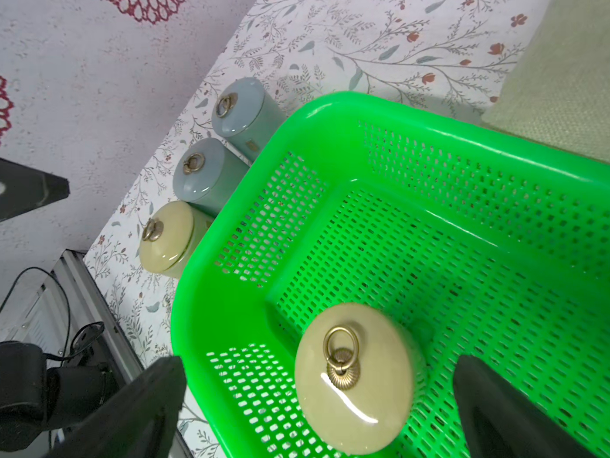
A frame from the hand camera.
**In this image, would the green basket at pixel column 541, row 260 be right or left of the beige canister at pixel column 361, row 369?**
right

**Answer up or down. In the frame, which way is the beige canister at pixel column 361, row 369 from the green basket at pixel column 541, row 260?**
down

